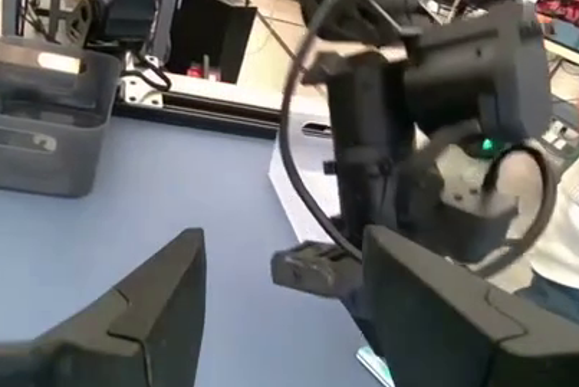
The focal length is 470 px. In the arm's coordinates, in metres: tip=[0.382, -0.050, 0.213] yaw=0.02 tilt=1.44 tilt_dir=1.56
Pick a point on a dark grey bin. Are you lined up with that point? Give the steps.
Dark grey bin: pixel (26, 144)
Going straight down, the gripper lands: below the image
Offset right in the image ≈ -0.157 m
Offset up in the image ≈ 0.277 m
Image right, in the arm's axes = (cos(yaw), sin(yaw)) = (cos(0.02), sin(0.02)) = (1.000, 0.020)
Image up, in the arm's axes = (-sin(yaw), cos(yaw)) = (-0.020, 1.000)
Move = offset right × image right + offset up × image up = -0.157 × (1.000, 0.020) + 0.277 × (-0.020, 1.000) = (-0.163, 0.274) m
Goal = tip + move = (0.382, -0.050) + (-0.163, 0.274) = (0.219, 0.224) m
Length of the move = √((-0.163)² + 0.274²) = 0.319 m
Lined up (within 0.02 m)? 0.319 ≥ 0.02, so no
